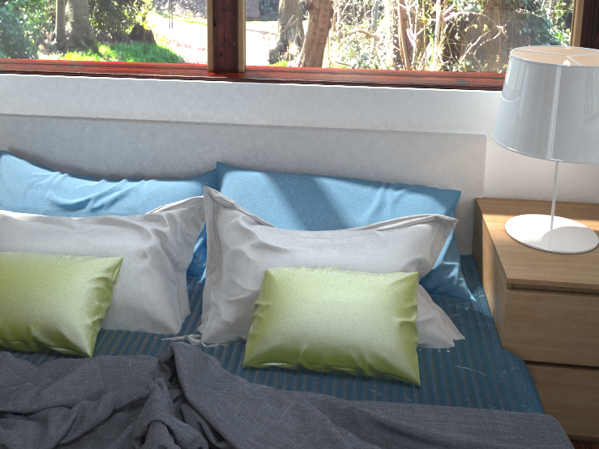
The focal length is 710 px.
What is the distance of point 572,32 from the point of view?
8.36 feet

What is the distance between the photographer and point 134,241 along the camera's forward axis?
7.44 feet

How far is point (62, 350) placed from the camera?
2.06 meters

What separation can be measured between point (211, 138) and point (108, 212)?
466 millimetres

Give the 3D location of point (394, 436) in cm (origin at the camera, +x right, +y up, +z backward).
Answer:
(20, -44, -167)

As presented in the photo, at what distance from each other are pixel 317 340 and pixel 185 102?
1.10 meters

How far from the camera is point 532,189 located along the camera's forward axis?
2.66m

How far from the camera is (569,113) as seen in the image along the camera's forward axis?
2046 millimetres

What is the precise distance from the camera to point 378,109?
102 inches

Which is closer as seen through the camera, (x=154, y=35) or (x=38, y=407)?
(x=38, y=407)

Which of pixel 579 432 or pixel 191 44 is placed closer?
pixel 579 432

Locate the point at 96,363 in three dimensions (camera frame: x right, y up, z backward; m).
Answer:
(-0.49, -0.33, -1.80)

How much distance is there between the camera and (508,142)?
2183 mm

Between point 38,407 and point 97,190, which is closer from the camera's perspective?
point 38,407

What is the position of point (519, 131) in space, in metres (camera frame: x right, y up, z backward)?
(0.66, 0.28, -2.14)

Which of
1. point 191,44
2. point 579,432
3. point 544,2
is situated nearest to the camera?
point 579,432

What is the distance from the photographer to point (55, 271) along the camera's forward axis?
2.13 meters

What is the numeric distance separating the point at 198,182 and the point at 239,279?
55cm

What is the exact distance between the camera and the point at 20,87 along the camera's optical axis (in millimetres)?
2685

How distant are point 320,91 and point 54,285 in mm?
1136

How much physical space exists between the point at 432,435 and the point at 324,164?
122cm

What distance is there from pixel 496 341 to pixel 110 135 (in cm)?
153

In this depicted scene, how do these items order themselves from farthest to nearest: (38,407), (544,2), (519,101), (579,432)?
(544,2) > (579,432) > (519,101) > (38,407)
